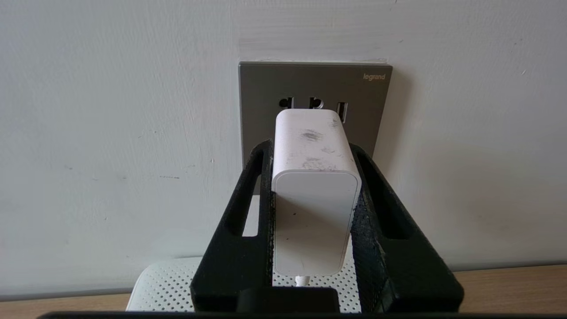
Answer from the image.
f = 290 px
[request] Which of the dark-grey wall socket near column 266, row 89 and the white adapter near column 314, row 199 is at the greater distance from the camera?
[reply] The dark-grey wall socket.
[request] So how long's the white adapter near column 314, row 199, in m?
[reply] I'd say 0.072 m.
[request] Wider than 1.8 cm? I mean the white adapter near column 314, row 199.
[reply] Yes
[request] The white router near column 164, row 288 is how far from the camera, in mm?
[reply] It's about 215 mm away.
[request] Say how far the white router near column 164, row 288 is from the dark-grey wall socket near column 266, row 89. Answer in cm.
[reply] About 16.7 cm, straight-line.
